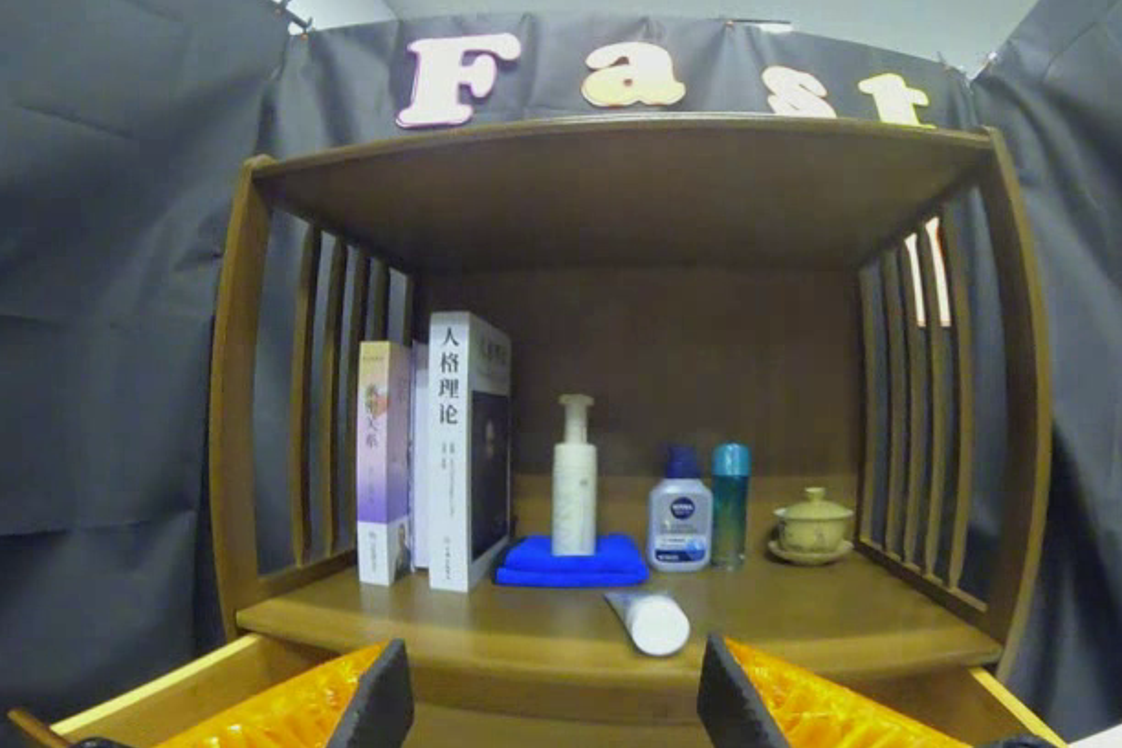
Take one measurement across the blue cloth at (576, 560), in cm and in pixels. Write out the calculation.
True size ≈ 12.2 cm
Endpoints: (505, 560), (642, 560)
Size in pixels = 642 - 505 = 137 px
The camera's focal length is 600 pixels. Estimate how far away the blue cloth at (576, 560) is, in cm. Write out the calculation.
Depth = focal length × true size / size in pixels = 600 × 12.2 / 137 = 53.4 cm
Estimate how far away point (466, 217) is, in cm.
50.0
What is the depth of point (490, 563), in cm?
55.2
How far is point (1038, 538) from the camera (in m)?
0.283
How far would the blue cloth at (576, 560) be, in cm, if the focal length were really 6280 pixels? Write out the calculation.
Depth = focal length × true size / size in pixels = 6280 × 12.2 / 137 = 559.2 cm
